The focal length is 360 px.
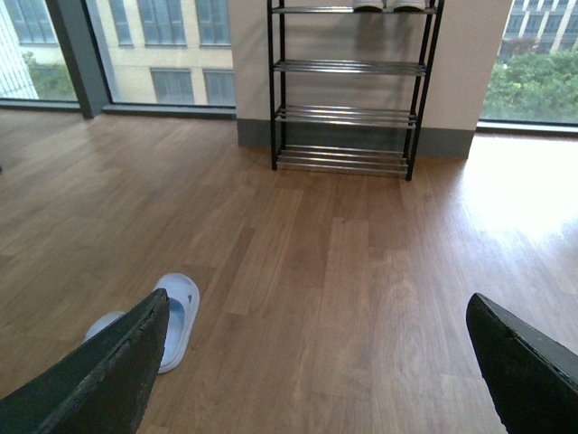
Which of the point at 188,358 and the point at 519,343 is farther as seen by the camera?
the point at 188,358

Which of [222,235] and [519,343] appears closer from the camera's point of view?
[519,343]

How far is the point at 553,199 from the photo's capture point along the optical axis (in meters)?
1.173

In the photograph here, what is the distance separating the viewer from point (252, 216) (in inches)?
43.16

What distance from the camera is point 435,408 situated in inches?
23.02

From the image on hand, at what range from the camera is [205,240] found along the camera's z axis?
3.242 feet

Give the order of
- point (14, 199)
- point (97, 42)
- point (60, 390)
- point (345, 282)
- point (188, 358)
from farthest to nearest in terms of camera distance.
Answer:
point (97, 42)
point (14, 199)
point (345, 282)
point (188, 358)
point (60, 390)

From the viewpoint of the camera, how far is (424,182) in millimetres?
1294

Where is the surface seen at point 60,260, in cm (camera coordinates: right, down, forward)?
(-58.6, 10.1, 91.5)

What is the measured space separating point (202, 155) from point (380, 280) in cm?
99.5

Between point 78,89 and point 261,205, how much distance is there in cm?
134.5

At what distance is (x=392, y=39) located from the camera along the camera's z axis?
1222mm

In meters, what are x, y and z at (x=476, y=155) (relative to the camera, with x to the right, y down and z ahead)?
(0.788, -0.275, 1.505)

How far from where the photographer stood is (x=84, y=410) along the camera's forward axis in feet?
0.210

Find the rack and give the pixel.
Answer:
[349,89]

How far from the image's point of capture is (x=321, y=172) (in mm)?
1371

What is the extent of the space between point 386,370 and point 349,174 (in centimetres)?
84.5

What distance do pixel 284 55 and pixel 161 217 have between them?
0.730 meters
